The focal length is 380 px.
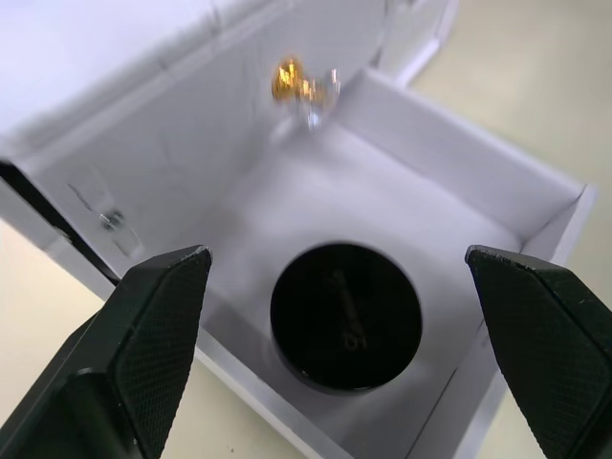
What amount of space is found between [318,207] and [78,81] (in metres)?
0.13

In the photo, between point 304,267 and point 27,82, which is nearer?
point 27,82

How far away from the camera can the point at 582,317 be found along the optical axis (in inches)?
2.47

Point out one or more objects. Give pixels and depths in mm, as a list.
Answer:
- black compact [344,316]: 120 mm

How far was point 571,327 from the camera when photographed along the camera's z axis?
0.06 meters

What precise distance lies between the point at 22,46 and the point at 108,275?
58mm

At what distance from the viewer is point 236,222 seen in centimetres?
17.5

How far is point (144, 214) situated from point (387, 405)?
10.9 cm

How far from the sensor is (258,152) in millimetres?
133

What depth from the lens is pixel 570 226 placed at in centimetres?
13.9

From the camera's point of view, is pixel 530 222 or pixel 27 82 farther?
pixel 530 222

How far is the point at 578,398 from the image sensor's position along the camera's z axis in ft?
0.20

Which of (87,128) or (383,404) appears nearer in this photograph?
(87,128)

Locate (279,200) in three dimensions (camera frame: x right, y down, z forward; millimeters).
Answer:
(-12, -13, 187)

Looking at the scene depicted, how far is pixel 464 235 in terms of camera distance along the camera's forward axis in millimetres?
189

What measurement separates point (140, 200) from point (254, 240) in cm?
8.0

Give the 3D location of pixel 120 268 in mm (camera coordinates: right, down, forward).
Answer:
(-51, 11, 103)

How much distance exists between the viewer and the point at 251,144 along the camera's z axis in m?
0.12
